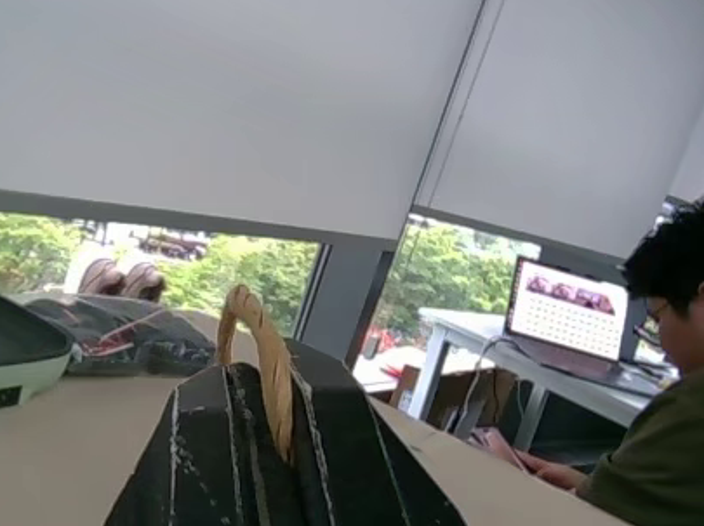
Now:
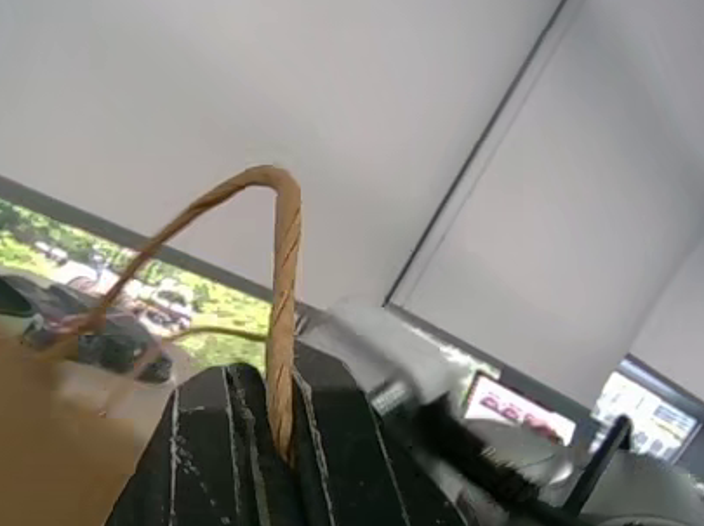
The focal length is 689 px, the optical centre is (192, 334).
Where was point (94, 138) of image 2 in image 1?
[82, 122]
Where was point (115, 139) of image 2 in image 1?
[103, 118]
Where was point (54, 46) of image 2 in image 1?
[17, 37]
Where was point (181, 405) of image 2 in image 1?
on the gripper
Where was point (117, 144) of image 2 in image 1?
[106, 123]
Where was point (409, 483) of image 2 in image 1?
on the gripper
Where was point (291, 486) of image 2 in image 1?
on the gripper
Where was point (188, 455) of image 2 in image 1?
on the gripper
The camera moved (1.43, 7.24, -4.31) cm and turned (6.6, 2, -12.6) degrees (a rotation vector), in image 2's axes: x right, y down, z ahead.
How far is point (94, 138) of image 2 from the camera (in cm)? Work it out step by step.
Same point in image 1: (82, 122)
Lens distortion: small
Without the rotation = (82, 122) rotated by (-6.6, -2, 12.6) degrees = (100, 184)
Disparity in y = 184 - 138 = 46 px
Pixels from centre = 184 - 334 = -150 px
Depth = (focal length * move down - pixels from centre * move ahead) / disparity = (689 * 7.24 - (-150) * (-4.31)) / 46 = (4988.36 - 646.5) / 46 = 4341.86 / 46 = 94.4 cm
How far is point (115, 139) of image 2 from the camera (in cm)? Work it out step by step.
Same point in image 1: (103, 118)
Lens distortion: small
Without the rotation = (103, 118) rotated by (-6.6, -2, 12.6) degrees = (121, 185)
Disparity in y = 185 - 139 = 46 px
Pixels from centre = 185 - 334 = -149 px
Depth = (focal length * move down - pixels from centre * move ahead) / disparity = (689 * 7.24 - (-149) * (-4.31)) / 46 = (4988.36 - 642.19) / 46 = 4346.17 / 46 = 94.5 cm
